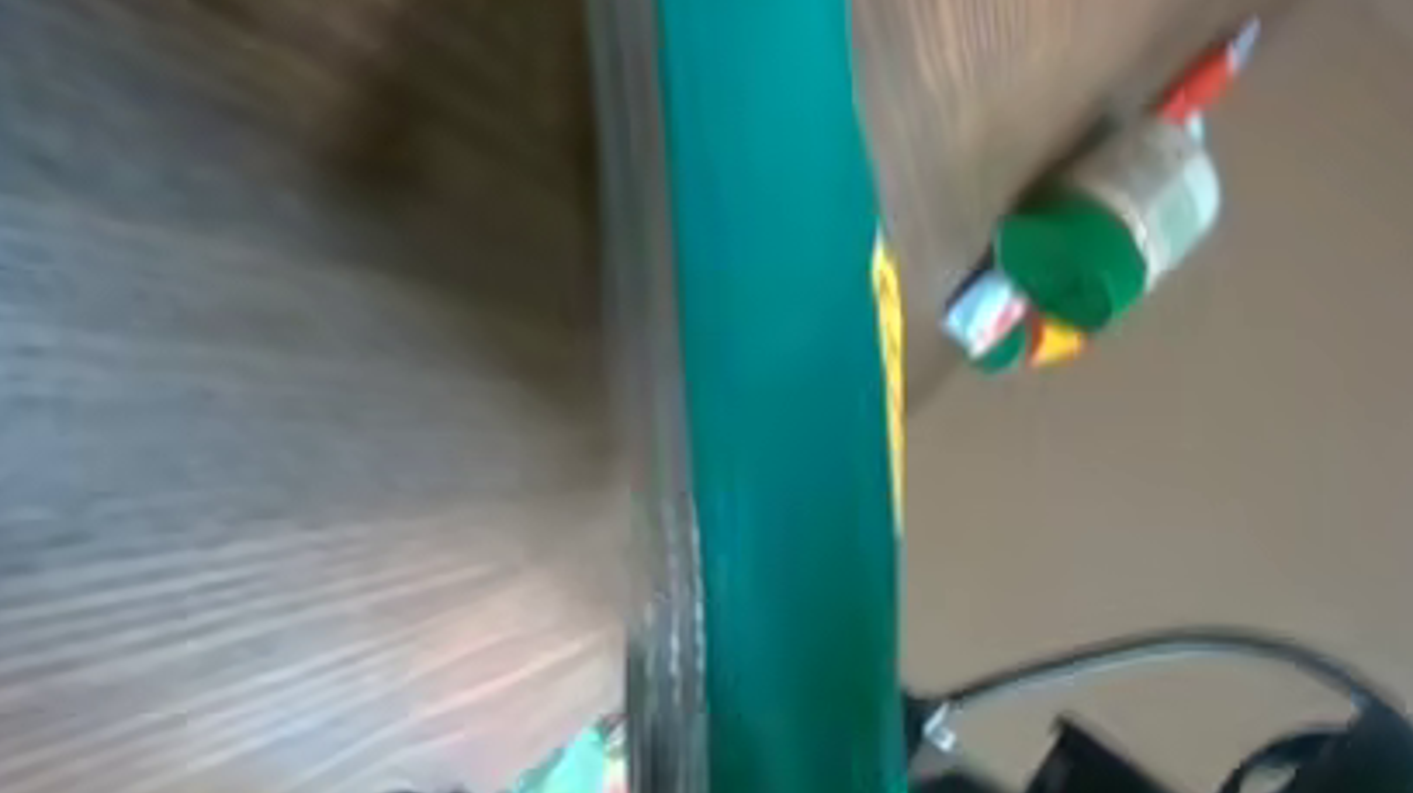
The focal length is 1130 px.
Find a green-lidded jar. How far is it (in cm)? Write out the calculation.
Position in the image: (1116, 219)
Edges: (1026, 296), (1203, 152)
Size in the image = √((1203 − 1026)² + (296 − 152)²) = 228 px
Physical size ≈ 9.8 cm
Depth = focal length × physical size / size in the image = 1130 × 9.8 / 228 = 48.6 cm
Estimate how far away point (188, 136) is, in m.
0.095
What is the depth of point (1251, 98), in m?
0.798
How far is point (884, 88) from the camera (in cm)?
23.2
